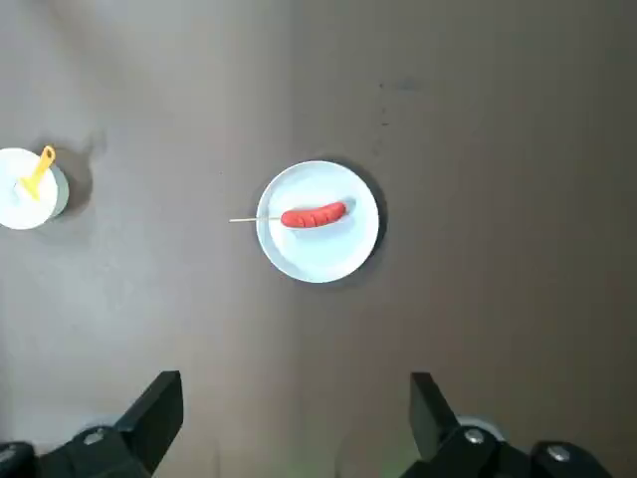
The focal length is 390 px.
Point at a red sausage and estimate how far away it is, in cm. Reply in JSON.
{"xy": [302, 218], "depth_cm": 56.9}
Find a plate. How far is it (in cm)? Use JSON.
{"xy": [325, 253], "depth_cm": 60.3}
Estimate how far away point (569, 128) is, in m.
0.56
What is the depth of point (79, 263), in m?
0.62
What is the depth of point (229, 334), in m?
0.63
